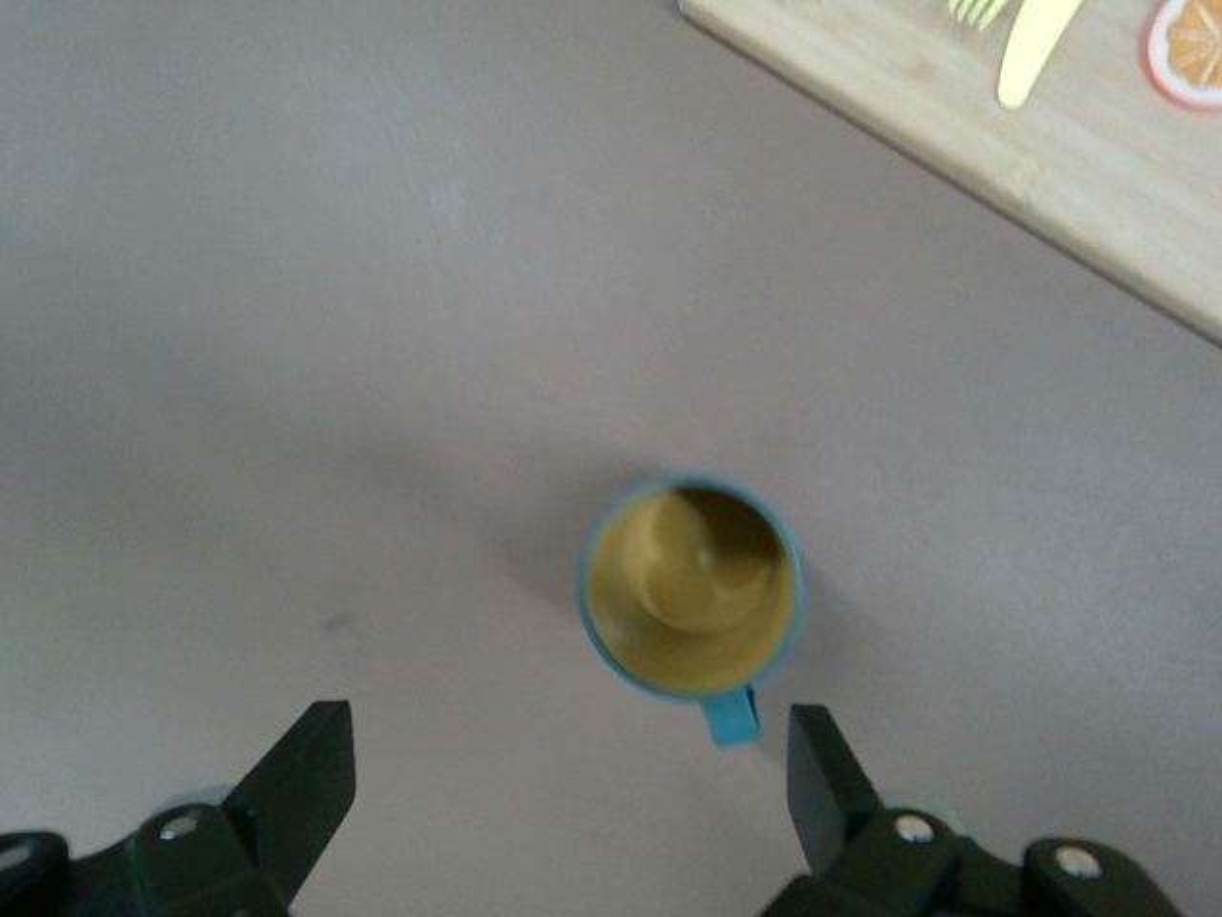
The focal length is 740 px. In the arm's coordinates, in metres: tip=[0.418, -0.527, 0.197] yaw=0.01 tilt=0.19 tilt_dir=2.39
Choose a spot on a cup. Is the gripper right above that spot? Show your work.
Cup: at (690, 577)
Going straight down, the gripper lands at: (653, 614)
Error right in the picture ≈ 0.017 m
Error up in the picture ≈ 0.016 m
Picture right, in the arm's axes = (cos(yaw), sin(yaw)) = (cos(0.01), sin(0.01)) = (1.000, 0.010)
Picture up, in the arm's axes = (-sin(yaw), cos(yaw)) = (-0.010, 1.000)
Move = error right × picture right + error up × picture up = 0.017 × (1.000, 0.010) + 0.016 × (-0.010, 1.000) = (0.017, 0.016) m
New position = tip + move = (0.418, -0.527) + (0.017, 0.016) = (0.435, -0.511) m
Length of the move = √(0.017² + 0.016²) = 0.023 m
Lined up (within 0.02 m)? 0.023 ≥ 0.02, so no
